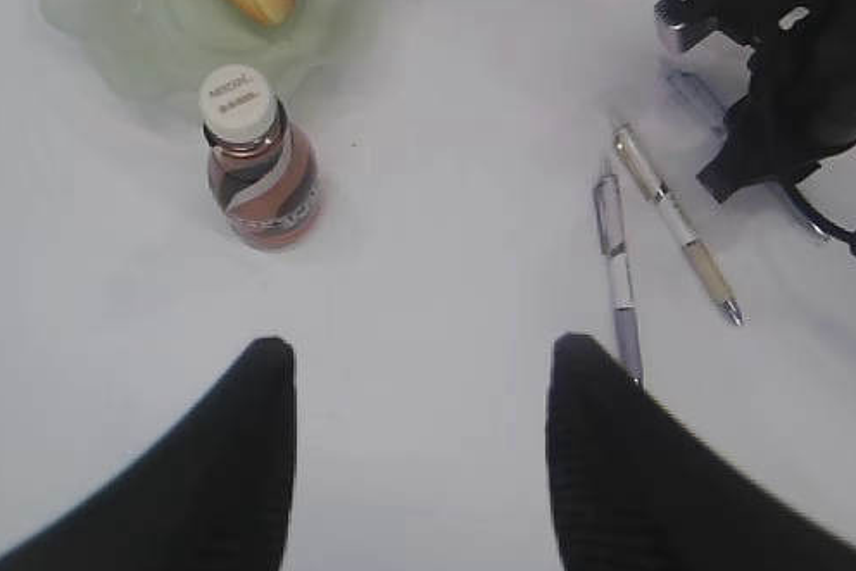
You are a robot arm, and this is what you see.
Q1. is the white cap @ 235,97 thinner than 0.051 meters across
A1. yes

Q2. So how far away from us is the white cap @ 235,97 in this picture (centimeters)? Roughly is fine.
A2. 36 centimeters

